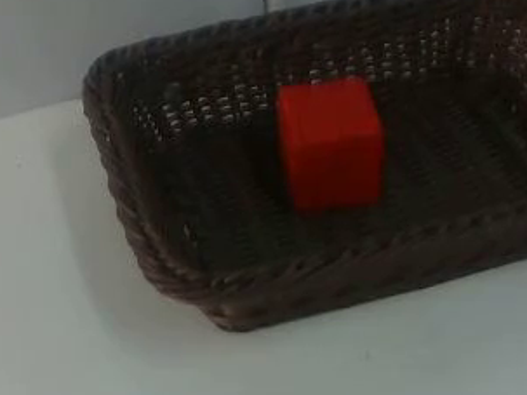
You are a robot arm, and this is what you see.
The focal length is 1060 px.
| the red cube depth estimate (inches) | 22.1 |
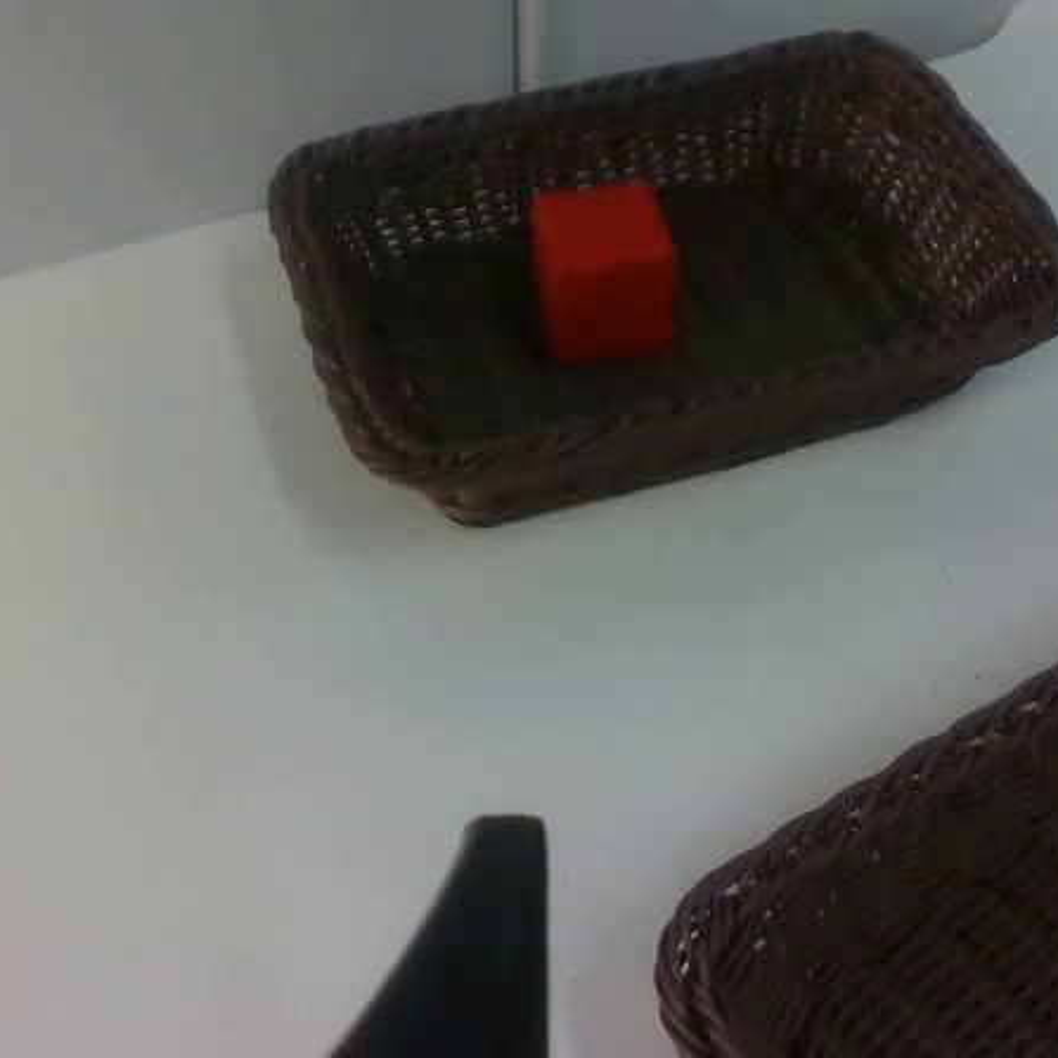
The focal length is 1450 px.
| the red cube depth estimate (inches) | 22.2 |
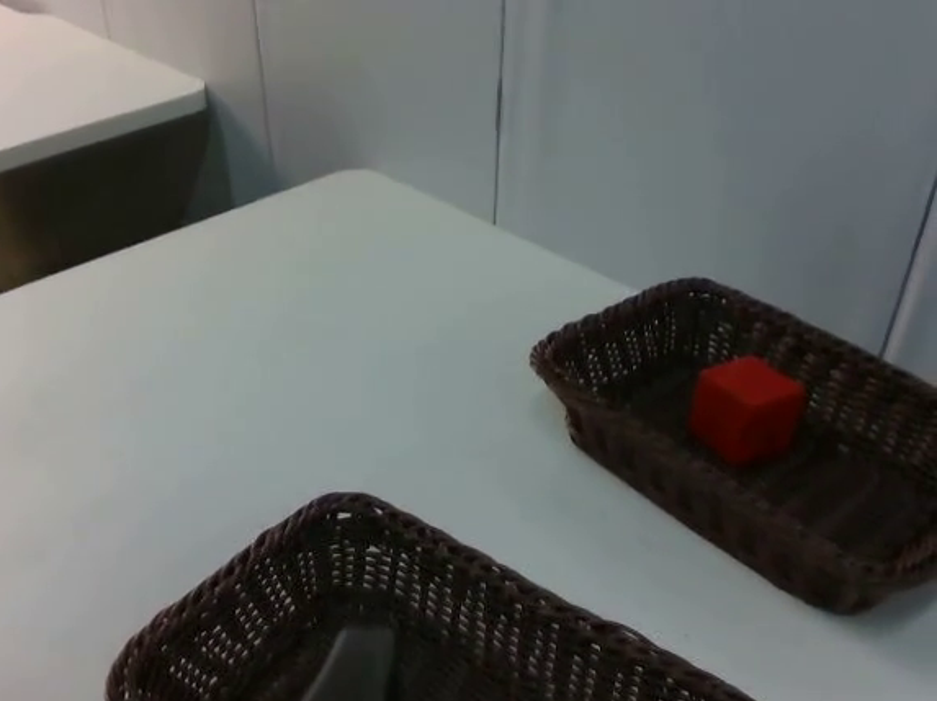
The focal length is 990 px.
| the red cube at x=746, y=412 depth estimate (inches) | 25.5 |
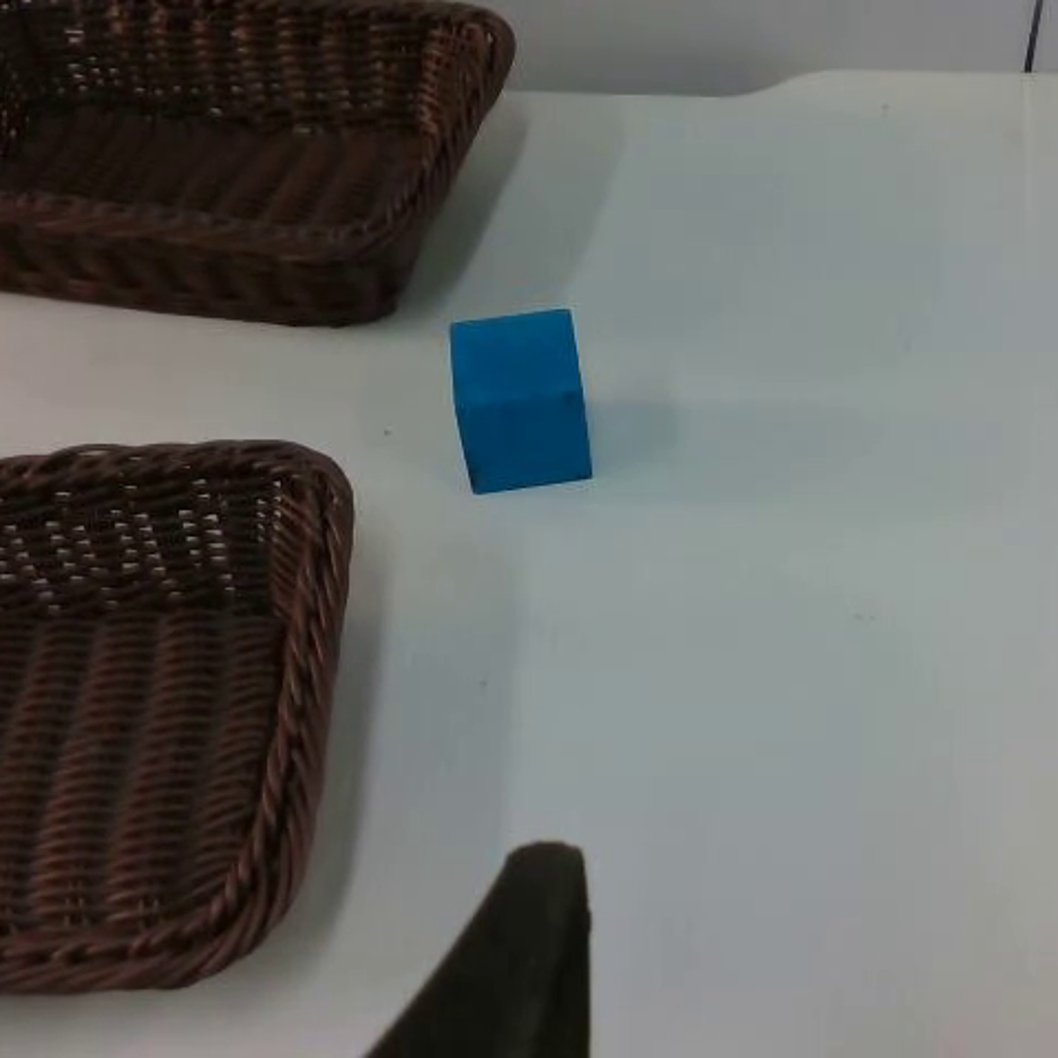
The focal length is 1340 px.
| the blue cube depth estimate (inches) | 19.7 |
